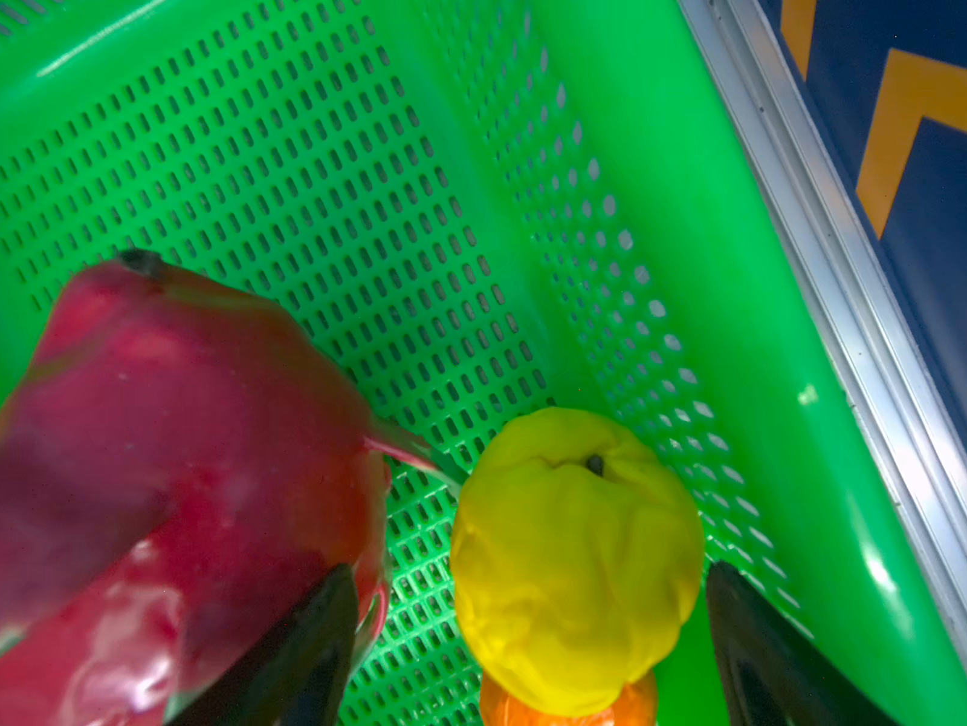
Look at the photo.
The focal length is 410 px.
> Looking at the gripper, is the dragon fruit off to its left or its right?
left
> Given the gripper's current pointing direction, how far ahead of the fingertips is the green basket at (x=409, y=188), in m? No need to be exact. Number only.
0.11
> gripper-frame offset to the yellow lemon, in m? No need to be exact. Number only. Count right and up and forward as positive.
0.01, 0.01, 0.00
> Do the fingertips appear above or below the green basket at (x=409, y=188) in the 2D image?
below
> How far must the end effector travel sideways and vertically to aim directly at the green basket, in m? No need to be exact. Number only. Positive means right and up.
-0.05, 0.07
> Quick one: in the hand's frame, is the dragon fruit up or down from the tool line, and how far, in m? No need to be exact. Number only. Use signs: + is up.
0.04
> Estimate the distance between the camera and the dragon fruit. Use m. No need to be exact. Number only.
0.07
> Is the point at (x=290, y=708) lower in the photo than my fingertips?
yes
